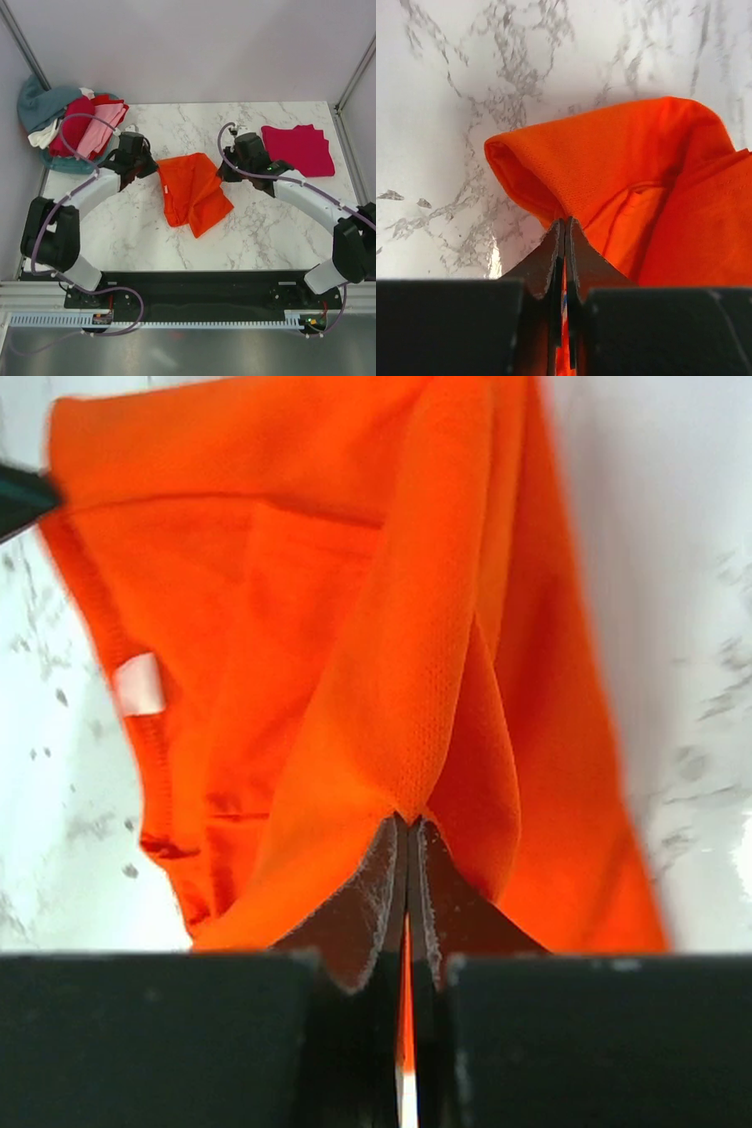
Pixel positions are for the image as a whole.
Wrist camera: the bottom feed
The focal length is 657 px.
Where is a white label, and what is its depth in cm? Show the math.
Location: (139, 683)
Endpoints: (132, 659), (141, 715)
Apparent size = sqrt((141 - 132)^2 + (715 - 659)^2) = 57 px
Physical size: about 2.5 cm
Depth = focal length * physical size / apparent size = 657 * 2.5 / 57 = 28.8 cm
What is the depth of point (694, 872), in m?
0.244
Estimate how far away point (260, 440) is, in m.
0.243
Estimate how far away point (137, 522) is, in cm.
25.5
